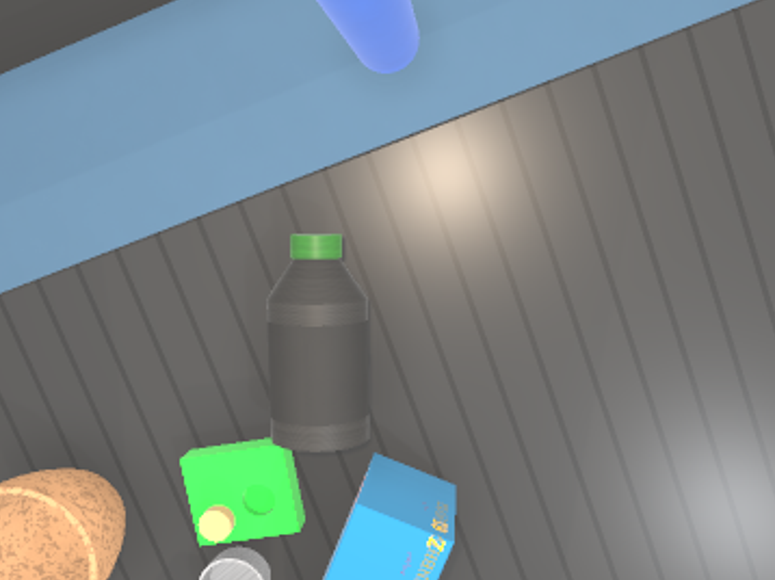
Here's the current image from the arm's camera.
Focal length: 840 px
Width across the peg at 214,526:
0.020 m
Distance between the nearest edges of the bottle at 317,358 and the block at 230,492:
0.007 m
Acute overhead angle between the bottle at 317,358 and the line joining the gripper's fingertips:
89 degrees
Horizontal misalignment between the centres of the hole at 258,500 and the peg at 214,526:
0.029 m
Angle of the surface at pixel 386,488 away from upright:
0 degrees
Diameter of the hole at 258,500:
0.021 m
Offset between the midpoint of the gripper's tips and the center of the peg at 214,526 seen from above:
0.183 m
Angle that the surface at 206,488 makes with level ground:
0 degrees
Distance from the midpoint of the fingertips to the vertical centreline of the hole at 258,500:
0.155 m
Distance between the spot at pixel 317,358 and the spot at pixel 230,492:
0.118 m
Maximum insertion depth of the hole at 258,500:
0.008 m
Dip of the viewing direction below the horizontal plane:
82 degrees
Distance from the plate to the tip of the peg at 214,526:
0.010 m
